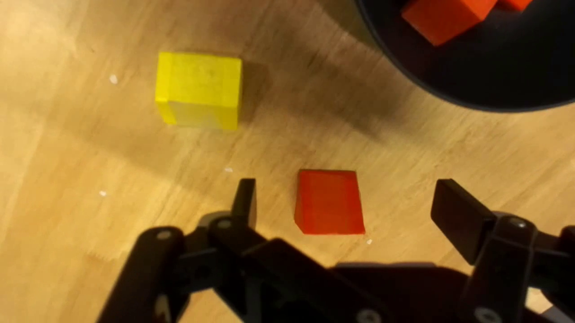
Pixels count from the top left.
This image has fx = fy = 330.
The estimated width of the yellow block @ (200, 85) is 4.1 centimetres.
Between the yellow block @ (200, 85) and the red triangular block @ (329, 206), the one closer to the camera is the yellow block.
